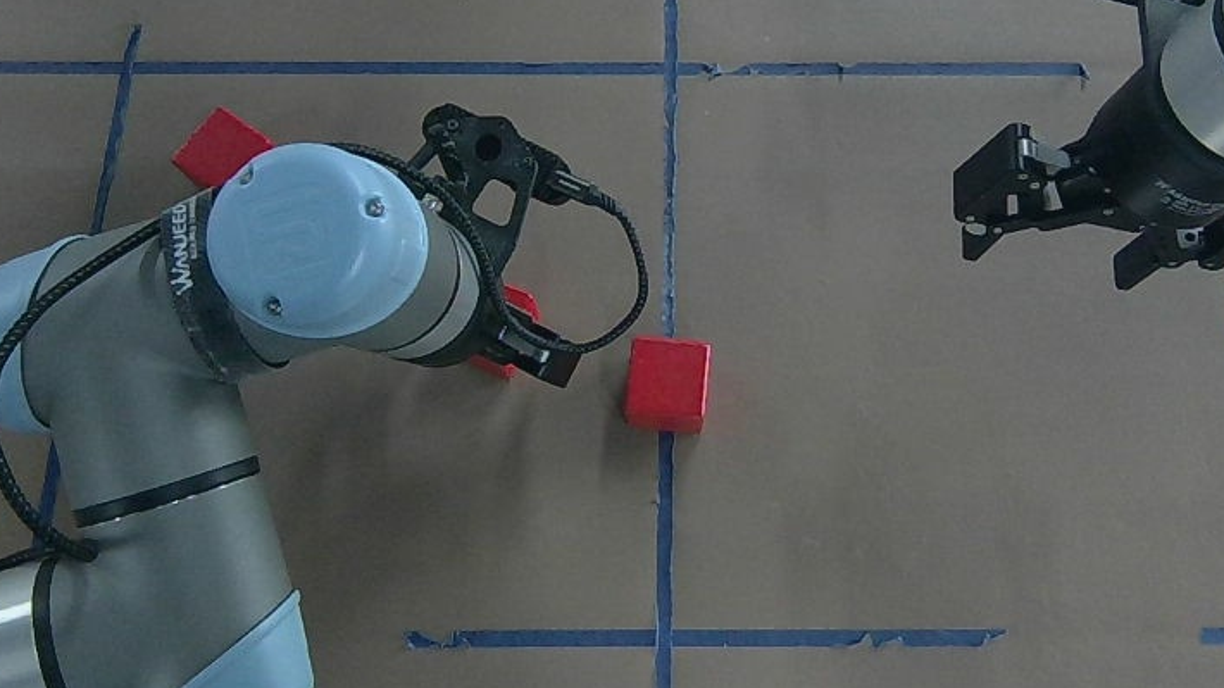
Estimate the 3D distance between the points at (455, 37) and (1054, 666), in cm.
59.9
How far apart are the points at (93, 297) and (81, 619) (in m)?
0.13
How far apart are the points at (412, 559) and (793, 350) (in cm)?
28.3
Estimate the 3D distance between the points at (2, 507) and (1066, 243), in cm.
73.5
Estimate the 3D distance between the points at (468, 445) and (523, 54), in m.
0.29
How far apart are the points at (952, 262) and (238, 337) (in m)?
0.51
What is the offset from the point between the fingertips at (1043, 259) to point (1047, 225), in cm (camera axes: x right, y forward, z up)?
-1.8, -6.9, 2.0
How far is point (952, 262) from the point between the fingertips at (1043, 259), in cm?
17.5
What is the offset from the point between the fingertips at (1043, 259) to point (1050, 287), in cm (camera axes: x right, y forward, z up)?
5.3, 16.6, -2.6
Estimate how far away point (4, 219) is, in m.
0.85
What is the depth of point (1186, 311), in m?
0.83
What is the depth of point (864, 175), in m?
0.87
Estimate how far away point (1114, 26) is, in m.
0.92
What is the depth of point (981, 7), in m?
0.92
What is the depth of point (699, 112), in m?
0.89
